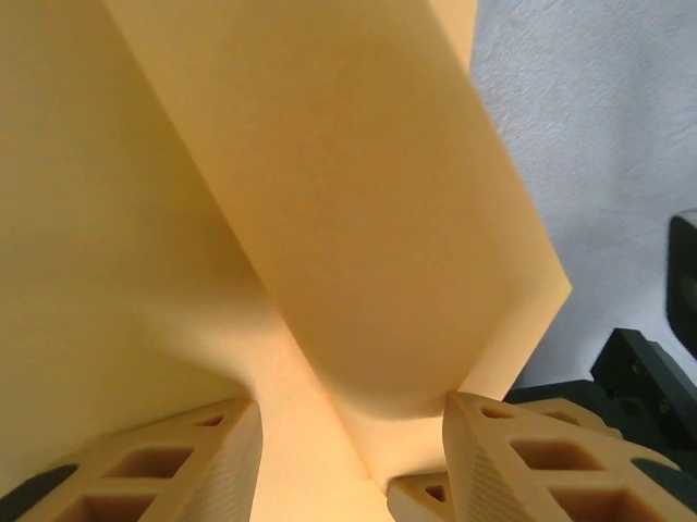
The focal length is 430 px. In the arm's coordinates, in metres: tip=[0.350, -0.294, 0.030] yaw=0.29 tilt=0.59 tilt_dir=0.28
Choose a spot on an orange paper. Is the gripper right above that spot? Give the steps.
Orange paper: pixel (359, 218)
Where the gripper would land: (343, 408)
Gap right in the picture ~ 0.004 m
Gap up in the picture ~ 0.044 m
Picture right, in the arm's axes = (cos(yaw), sin(yaw)) = (cos(0.29), sin(0.29)) = (0.958, 0.286)
Picture up, in the arm's axes = (-sin(yaw), cos(yaw)) = (-0.286, 0.958)
Move = gap right * picture right + gap up * picture up = 0.004 * (0.958, 0.286) + 0.044 * (-0.286, 0.958) = (-0.009, 0.043) m
Goal = tip + move = (0.350, -0.294) + (-0.009, 0.043) = (0.341, -0.251) m
Length of the move = sqrt((-0.009)**2 + 0.043**2) = 0.044 m
Lined up (within 0.02 m)? 0.044 >= 0.02, so no
